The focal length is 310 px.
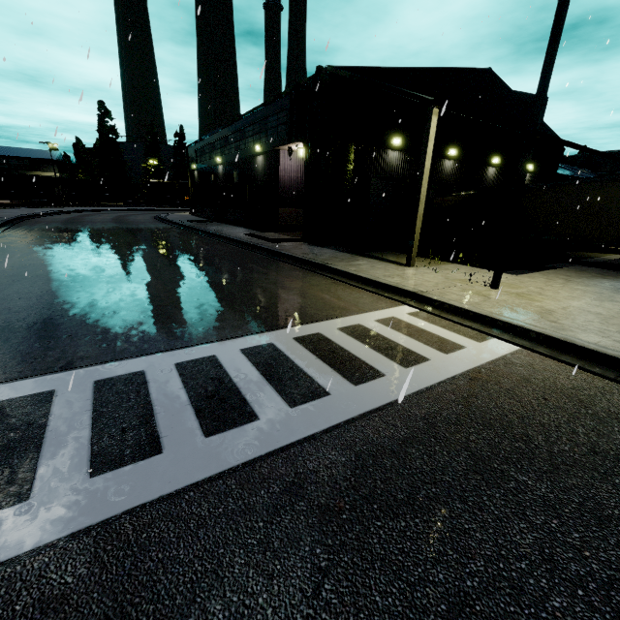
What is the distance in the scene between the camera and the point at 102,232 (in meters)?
20.4

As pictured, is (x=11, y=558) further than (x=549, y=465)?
No

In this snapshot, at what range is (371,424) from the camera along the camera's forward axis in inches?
146

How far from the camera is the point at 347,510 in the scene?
8.73ft

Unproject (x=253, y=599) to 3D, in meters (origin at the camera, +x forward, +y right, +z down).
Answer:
(2.04, -0.37, 1.90)

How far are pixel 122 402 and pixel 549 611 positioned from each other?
444 cm

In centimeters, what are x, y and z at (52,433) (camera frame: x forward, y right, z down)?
(337, -279, 134)

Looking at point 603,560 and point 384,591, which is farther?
point 603,560

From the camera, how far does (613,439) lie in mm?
3627

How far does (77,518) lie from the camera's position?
2.50m

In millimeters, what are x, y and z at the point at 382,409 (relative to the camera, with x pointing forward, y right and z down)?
(3988, 929, 1277)

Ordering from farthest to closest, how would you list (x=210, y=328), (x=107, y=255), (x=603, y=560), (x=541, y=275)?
(x=107, y=255)
(x=541, y=275)
(x=210, y=328)
(x=603, y=560)

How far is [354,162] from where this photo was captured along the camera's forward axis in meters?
16.0

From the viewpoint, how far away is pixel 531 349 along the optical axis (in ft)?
19.0

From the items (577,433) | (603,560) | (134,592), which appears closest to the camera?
(134,592)

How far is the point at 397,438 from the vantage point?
3502 mm

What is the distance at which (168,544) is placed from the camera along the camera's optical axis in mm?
2338

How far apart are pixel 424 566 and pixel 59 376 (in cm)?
498

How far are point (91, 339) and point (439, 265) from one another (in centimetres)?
1154

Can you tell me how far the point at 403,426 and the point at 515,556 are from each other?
1.49 metres

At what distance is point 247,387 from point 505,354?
15.2 feet

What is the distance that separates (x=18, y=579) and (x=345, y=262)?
11403 mm

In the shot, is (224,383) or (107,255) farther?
(107,255)
